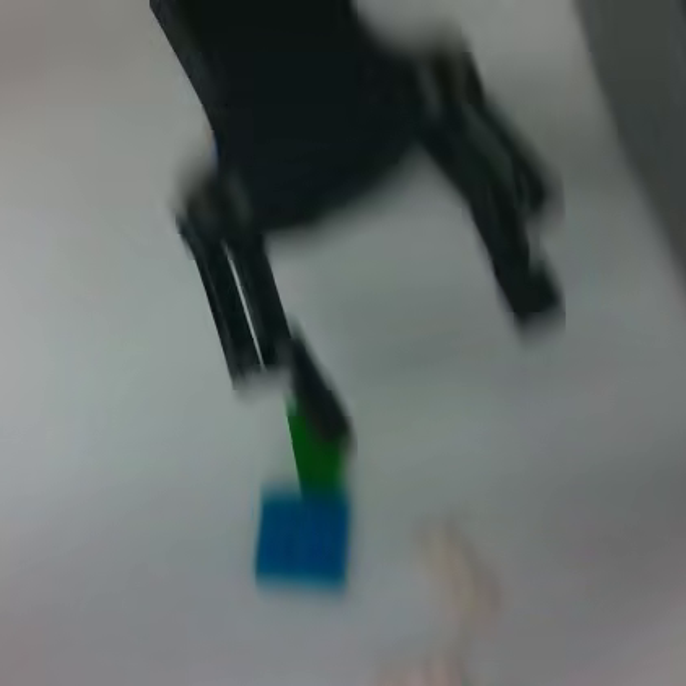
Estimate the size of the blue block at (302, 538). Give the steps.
Physical size ≈ 3.1 cm
Opposite edges: (299, 583), (306, 494)
Apparent size = sqrt((306 - 299)^2 + (583 - 494)^2) = 89 px
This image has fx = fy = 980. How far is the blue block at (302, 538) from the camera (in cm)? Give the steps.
Distance = focal length * physical size / apparent size = 980 * 3.1 / 89 = 34.1 cm
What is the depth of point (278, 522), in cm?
34.3
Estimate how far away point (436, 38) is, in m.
0.413
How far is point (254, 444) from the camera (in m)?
0.365
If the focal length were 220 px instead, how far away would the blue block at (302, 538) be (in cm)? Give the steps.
Distance = focal length * physical size / apparent size = 220 * 3.1 / 89 = 7.7 cm
